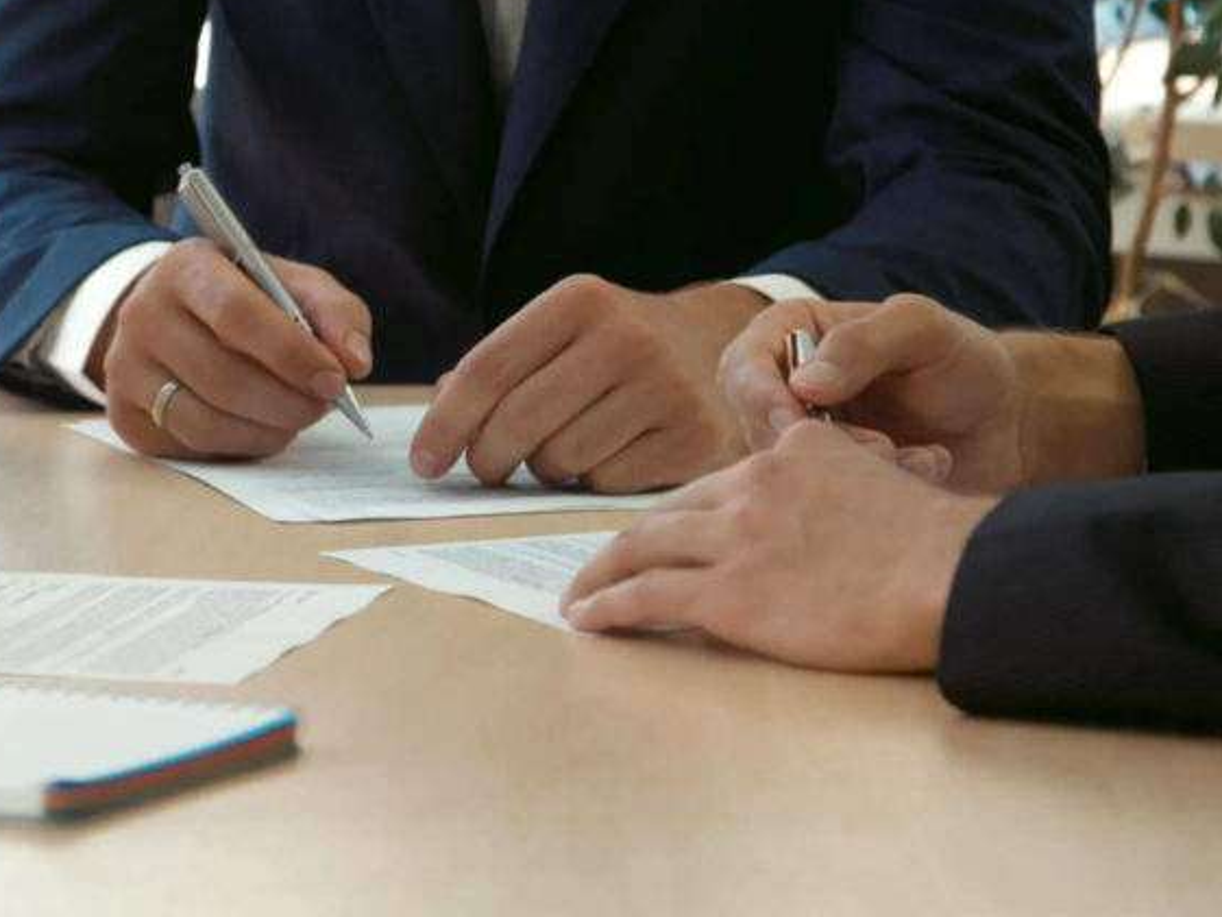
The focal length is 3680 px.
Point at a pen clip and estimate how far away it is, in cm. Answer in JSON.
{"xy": [214, 214], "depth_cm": 140.9}
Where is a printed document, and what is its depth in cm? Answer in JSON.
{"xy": [367, 475], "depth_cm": 139.1}
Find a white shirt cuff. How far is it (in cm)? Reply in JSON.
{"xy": [90, 316], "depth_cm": 151.4}
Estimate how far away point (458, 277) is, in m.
1.745
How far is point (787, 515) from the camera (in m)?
1.089
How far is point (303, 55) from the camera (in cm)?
173.6
